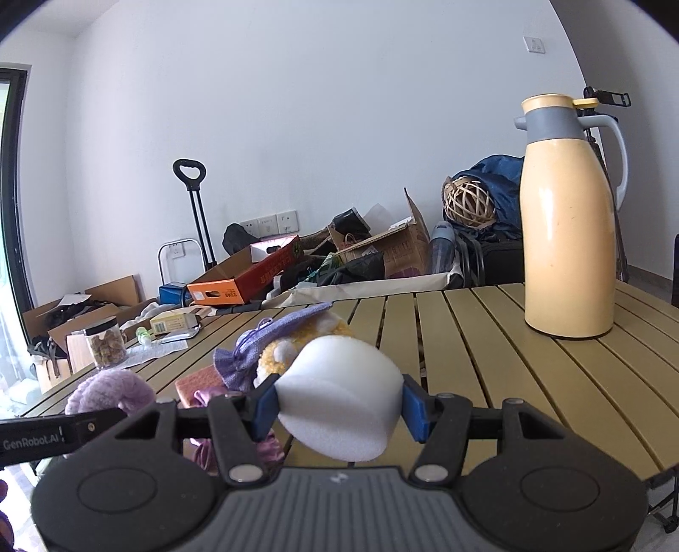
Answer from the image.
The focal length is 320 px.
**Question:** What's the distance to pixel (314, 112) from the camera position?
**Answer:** 1105 millimetres

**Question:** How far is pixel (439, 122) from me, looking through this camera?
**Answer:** 1034 millimetres

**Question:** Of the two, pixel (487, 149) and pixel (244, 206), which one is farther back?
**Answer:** pixel (244, 206)

